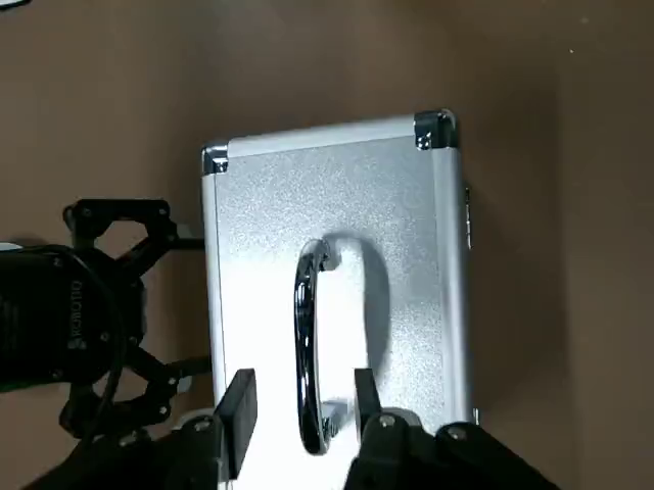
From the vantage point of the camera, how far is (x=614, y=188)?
12.42 inches

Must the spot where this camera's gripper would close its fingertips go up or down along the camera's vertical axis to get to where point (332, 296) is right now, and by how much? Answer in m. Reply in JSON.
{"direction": "up", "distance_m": 0.026}

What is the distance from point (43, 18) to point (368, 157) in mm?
517

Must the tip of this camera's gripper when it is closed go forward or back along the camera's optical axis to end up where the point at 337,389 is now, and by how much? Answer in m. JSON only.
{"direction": "forward", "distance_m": 0.070}

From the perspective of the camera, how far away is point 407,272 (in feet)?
0.70

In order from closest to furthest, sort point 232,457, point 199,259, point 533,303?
1. point 232,457
2. point 533,303
3. point 199,259

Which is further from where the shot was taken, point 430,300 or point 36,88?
point 36,88

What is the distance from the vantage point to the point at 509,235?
1.113 feet

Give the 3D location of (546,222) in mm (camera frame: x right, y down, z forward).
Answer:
(183, -21, 331)

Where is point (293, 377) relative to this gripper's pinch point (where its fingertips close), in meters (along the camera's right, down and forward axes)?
(-0.012, 0.022, 0.076)

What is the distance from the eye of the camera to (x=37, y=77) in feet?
1.61

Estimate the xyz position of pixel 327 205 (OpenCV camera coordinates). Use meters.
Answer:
(0.000, -0.023, 0.223)

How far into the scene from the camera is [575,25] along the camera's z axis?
321mm

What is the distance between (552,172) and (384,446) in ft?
1.02

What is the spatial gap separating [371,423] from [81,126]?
517 millimetres

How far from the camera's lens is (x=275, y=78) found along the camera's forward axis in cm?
39.9

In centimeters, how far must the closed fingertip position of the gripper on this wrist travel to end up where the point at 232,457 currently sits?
4.5

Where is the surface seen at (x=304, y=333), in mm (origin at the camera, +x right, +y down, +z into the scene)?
(-11, 39, 177)

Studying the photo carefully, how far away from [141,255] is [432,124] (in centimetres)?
20.7

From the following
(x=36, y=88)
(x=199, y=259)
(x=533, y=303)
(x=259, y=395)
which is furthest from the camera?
(x=36, y=88)

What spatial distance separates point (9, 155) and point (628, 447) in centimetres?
73.8

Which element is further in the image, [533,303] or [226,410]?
[533,303]

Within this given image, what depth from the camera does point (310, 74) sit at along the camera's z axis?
388 millimetres

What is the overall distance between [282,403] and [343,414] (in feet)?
0.12

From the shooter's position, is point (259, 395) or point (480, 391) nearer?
point (259, 395)

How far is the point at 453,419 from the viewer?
0.687 ft

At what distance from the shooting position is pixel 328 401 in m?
0.23
